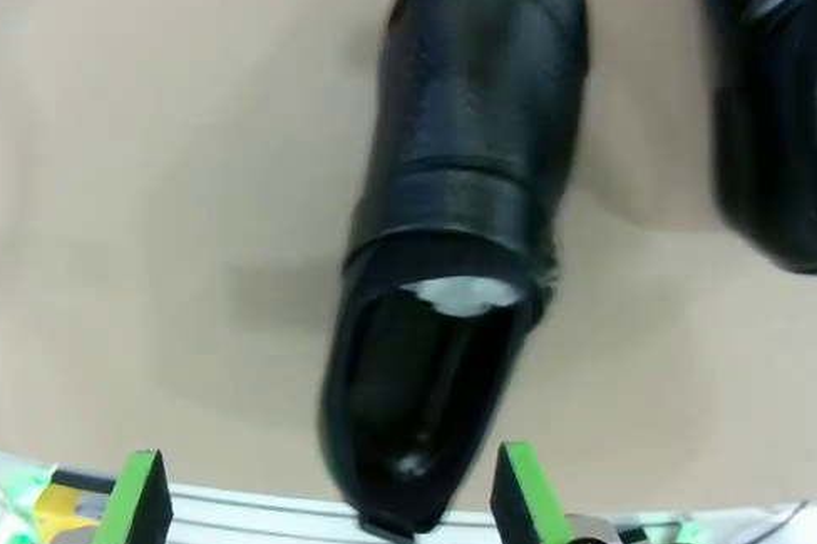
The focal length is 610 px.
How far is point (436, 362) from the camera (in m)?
0.219
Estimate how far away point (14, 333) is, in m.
0.312
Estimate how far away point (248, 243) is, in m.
0.283
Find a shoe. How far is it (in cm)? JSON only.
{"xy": [451, 266], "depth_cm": 17.8}
